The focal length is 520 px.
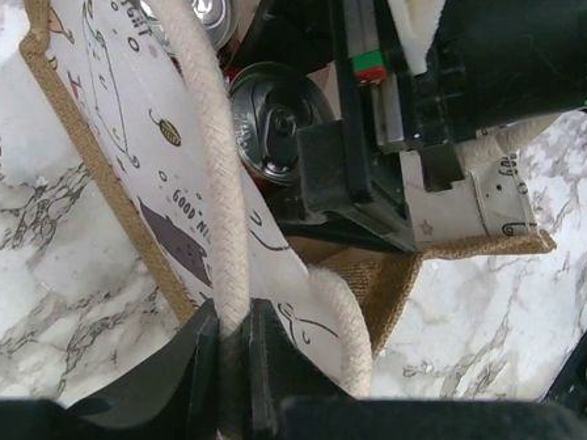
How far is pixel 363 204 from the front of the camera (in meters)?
0.132

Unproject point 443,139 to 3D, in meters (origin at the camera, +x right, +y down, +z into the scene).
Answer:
(0.039, -0.021, 0.138)

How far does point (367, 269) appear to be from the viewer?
0.233 m

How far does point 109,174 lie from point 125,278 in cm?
6.1

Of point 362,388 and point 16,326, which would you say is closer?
point 362,388

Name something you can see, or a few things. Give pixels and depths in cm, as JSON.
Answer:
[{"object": "pale printed panel", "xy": [97, 71], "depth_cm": 21.1}]

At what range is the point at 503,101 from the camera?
0.495 feet

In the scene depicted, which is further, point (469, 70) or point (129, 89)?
point (129, 89)

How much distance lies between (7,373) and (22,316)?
0.104 feet

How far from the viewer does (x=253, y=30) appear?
8.29 inches

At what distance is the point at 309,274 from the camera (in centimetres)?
17.8

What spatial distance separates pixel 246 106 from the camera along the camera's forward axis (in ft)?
0.695

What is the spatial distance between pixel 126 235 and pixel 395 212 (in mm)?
196

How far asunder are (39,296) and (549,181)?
17.15 inches

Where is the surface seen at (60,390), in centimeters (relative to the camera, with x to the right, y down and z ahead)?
(-13.0, 9.6, 27.4)

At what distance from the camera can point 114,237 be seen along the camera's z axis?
0.978 feet

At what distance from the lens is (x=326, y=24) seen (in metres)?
0.207

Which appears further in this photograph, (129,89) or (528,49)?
(129,89)
